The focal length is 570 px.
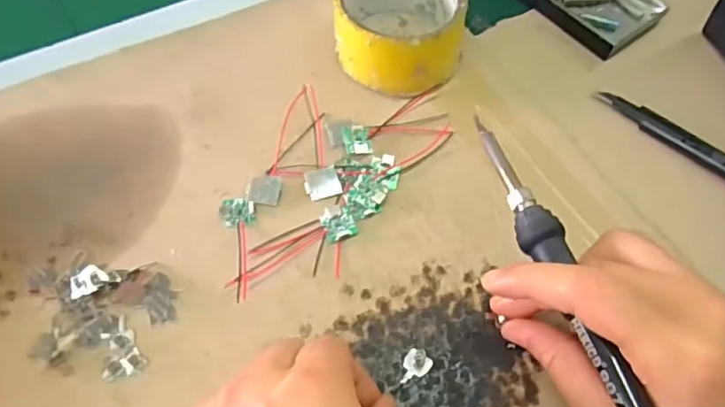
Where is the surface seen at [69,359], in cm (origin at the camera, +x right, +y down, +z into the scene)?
(-14.5, 7.8, 29.2)

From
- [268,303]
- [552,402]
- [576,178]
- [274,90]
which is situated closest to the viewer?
[552,402]

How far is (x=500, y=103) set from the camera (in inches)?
15.07

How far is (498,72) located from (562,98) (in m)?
0.048

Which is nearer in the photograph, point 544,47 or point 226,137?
point 226,137

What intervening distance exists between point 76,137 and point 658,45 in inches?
16.25

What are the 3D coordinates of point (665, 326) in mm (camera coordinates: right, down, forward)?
(119, 49, 216)

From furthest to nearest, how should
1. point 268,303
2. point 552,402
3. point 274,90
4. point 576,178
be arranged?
point 274,90
point 576,178
point 268,303
point 552,402

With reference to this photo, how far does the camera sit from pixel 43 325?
0.302 metres

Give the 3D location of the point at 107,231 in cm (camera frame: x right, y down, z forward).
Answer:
(-14.4, 1.6, 33.4)

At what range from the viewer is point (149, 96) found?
38.2 cm

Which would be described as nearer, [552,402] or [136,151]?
[552,402]

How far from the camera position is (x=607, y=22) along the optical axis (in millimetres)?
411

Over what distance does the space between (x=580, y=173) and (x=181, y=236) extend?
0.244m

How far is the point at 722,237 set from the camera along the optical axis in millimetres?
330

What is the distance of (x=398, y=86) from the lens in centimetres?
38.0

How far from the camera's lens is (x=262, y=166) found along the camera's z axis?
35.4 centimetres

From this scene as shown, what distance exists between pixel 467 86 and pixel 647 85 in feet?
0.426

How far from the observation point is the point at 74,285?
31.2cm

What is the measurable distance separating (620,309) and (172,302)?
0.223m

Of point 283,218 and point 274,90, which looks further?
point 274,90

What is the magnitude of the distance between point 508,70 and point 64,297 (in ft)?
1.016

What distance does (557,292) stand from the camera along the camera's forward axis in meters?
0.234
